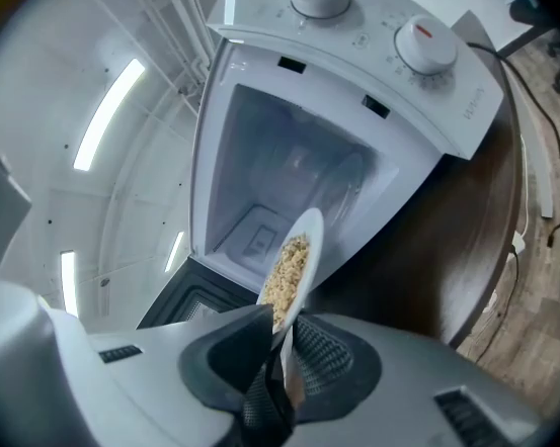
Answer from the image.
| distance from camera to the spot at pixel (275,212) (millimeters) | 491 |
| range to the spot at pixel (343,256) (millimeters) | 189 |
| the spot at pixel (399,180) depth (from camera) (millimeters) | 122 |
